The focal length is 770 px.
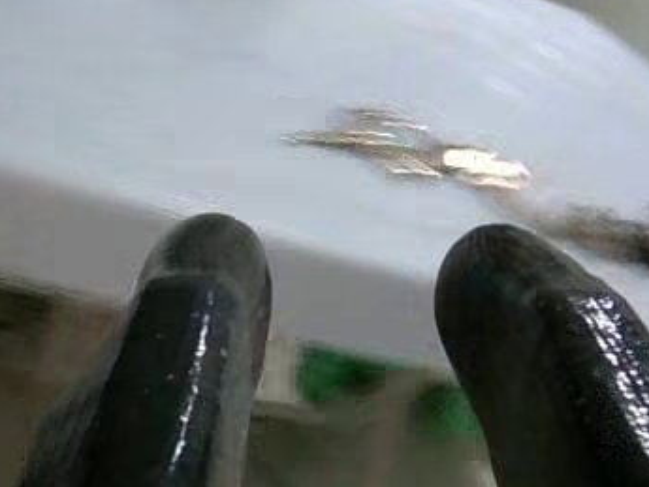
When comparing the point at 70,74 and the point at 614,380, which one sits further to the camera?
the point at 70,74

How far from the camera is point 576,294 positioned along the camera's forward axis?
3.07 inches

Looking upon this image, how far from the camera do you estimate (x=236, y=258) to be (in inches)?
3.45

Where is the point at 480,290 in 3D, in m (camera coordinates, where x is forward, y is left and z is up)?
(0.093, -0.019, -0.005)

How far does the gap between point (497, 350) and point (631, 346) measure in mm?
19

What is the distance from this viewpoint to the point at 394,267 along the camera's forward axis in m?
0.273

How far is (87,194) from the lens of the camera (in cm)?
24.3

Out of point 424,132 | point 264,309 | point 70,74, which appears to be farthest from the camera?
point 424,132

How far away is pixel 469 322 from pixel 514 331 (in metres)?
0.015

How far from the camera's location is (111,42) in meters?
0.340

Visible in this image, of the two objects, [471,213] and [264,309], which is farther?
[471,213]

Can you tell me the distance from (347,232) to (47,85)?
124 mm

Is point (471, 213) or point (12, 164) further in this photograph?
point (471, 213)

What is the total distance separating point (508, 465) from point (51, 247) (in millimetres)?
195

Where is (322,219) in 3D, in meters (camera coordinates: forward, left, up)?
(0.278, 0.000, 0.009)

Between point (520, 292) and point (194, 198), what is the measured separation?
185 millimetres

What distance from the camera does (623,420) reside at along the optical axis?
2.52 inches

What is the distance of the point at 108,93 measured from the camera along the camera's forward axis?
294 millimetres

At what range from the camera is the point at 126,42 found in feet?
1.138

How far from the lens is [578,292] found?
7.8cm

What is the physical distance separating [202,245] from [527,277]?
3.6 centimetres

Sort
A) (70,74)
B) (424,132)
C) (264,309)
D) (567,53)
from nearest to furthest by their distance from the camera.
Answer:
(264,309), (70,74), (424,132), (567,53)

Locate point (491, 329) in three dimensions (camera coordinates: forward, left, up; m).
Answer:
(0.089, -0.019, -0.010)
